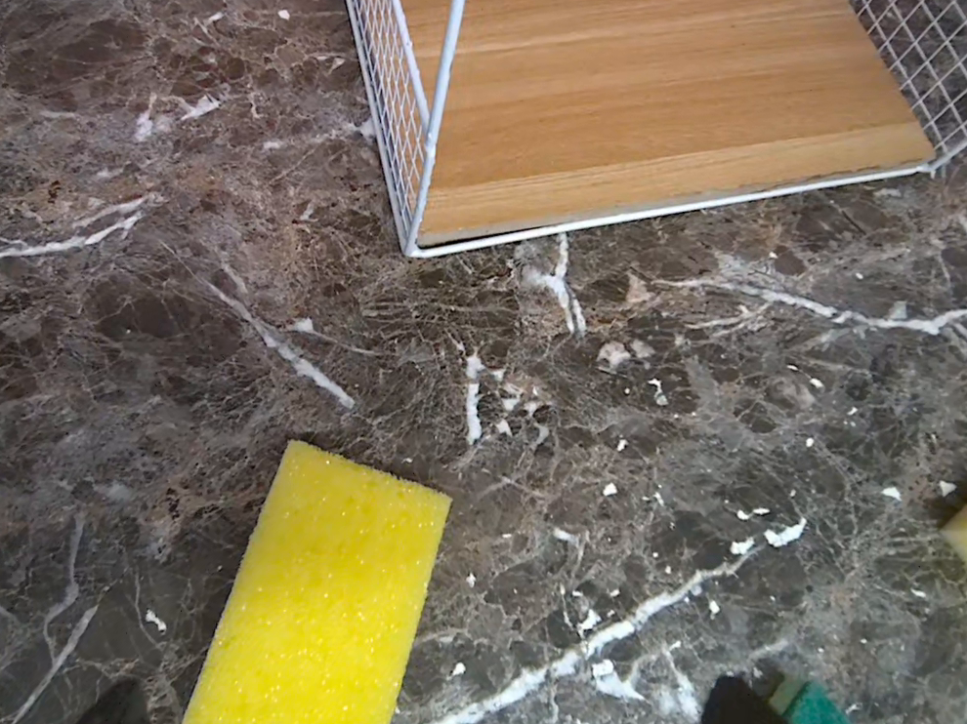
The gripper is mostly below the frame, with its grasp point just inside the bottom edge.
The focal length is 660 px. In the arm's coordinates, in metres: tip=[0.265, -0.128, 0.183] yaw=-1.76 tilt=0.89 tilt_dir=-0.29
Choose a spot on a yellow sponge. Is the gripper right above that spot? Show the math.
Yellow sponge: at (314, 644)
Spot straight below the gripper: (364, 677)
Gap right in the image ≈ -0.018 m
Gap up in the image ≈ 0.011 m
Image right, in the arm's axes = (cos(yaw), sin(yaw)) = (cos(-1.76), sin(-1.76)) = (-0.188, -0.982)
Image up, in the arm's axes = (-sin(yaw), cos(yaw)) = (0.982, -0.188)
Move = gap right * image right + gap up * image up = -0.018 * (-0.188, -0.982) + 0.011 * (0.982, -0.188) = (0.014, 0.016) m
Goal = tip + move = (0.265, -0.128) + (0.014, 0.016) = (0.279, -0.112) m
Length of the move = sqrt(0.014^2 + 0.016^2) = 0.021 m
Lined up (within 0.02 m)? 0.021 >= 0.02, so no
